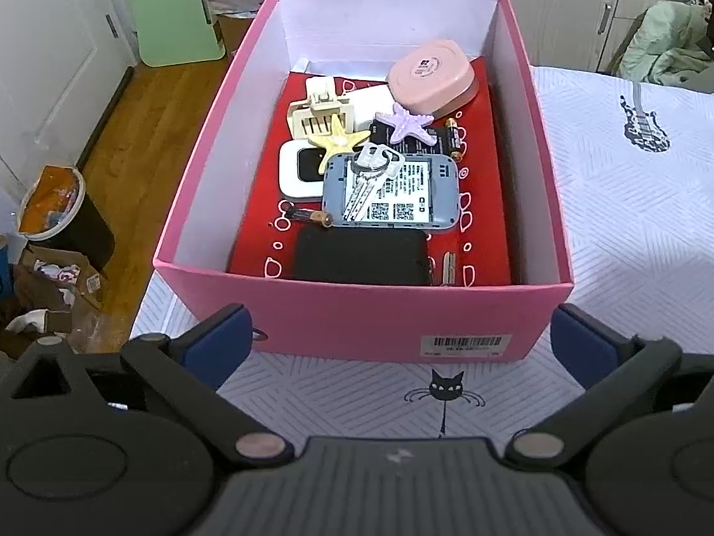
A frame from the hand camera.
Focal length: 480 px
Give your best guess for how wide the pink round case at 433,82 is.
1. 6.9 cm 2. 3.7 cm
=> 1.
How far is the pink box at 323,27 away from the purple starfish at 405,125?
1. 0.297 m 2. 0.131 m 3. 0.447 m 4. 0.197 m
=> 2.
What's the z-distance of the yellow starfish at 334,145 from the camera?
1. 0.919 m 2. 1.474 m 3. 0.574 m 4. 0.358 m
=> 4.
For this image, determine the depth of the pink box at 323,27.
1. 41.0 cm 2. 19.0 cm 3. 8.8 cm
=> 1.
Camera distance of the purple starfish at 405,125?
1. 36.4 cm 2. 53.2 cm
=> 1.
